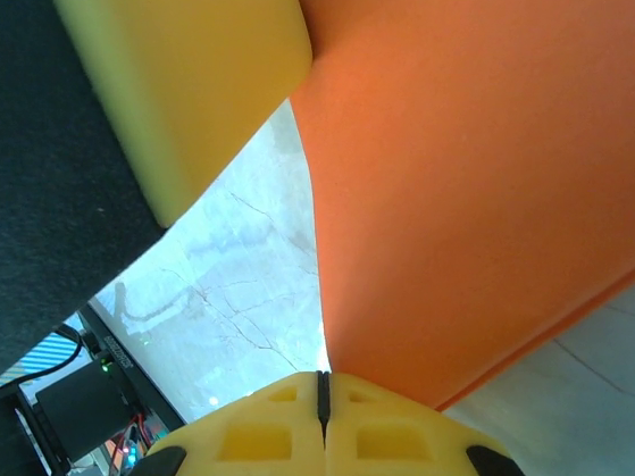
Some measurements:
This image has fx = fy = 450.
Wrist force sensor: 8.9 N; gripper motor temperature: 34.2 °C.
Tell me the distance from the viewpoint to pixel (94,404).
34.0 centimetres
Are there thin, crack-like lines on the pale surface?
Yes, there are.
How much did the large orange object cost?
The photo can't show what the orange object cost.
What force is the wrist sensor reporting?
The wrist sensor is reporting 8.9 N.
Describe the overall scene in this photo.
A yellow gripper with its jaws together points at a pale, marble-like surface with thin veins. A large orange object fills the right side, while a yellow object and a dark, speckled surface are at the upper left. Some dark electronic equipment with cables and small lights is visible at the lower left.
